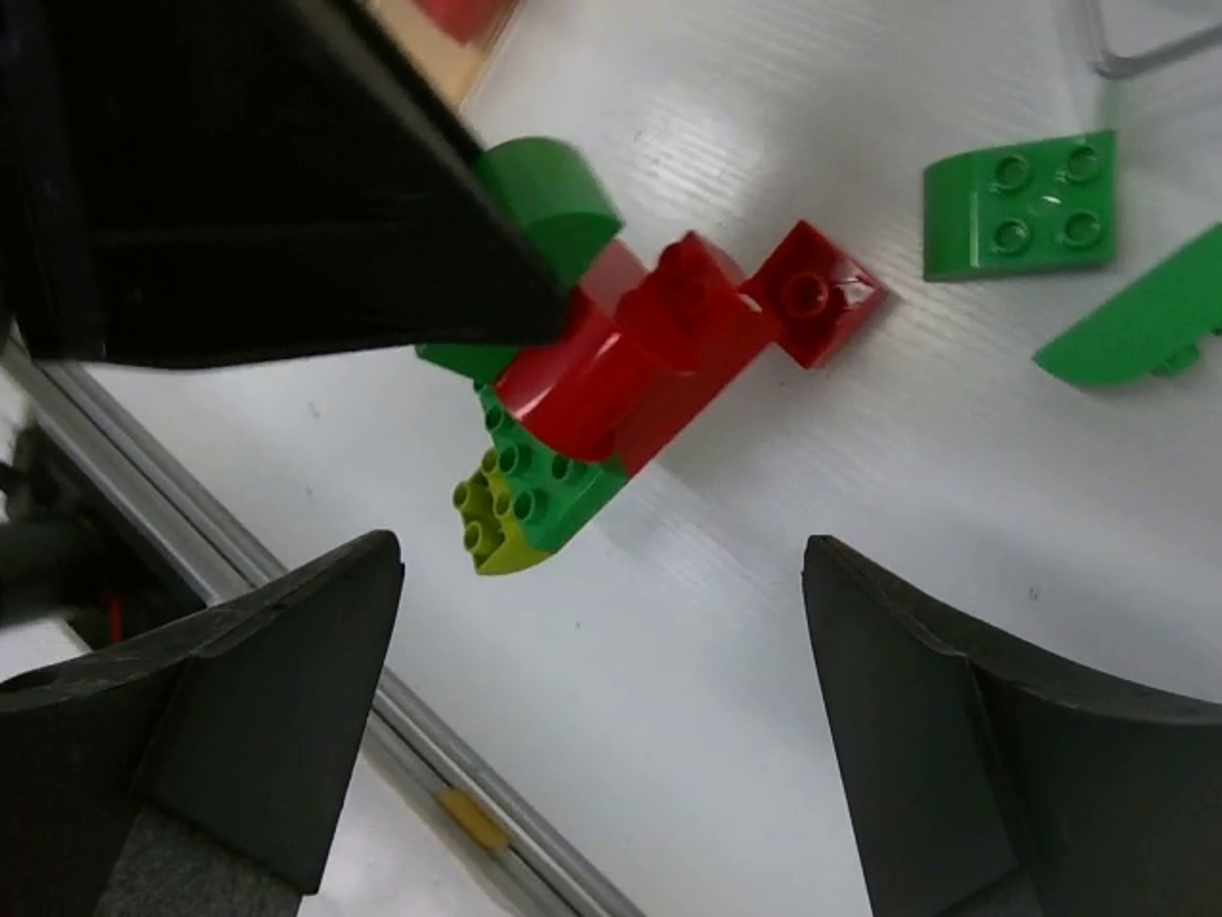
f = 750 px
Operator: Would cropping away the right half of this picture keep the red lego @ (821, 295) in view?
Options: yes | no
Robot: no
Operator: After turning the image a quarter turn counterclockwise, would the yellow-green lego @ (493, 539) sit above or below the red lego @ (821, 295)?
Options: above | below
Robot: below
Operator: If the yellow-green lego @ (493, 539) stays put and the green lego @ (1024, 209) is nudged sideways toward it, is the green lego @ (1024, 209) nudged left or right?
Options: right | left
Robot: left
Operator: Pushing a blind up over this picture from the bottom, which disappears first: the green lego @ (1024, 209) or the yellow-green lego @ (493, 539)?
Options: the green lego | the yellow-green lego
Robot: the yellow-green lego
